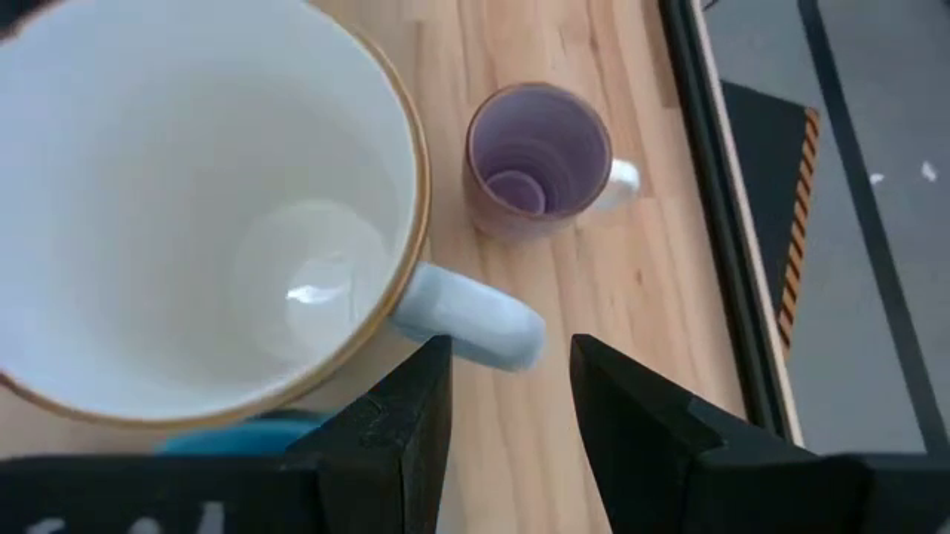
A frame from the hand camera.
- estimated depth of the small purple mug: 36.0 cm
- estimated depth of the handle at (621, 187): 30.7 cm
- left or right the handle at (621, 187): Right
- the small purple mug horizontal side vs hand: Right
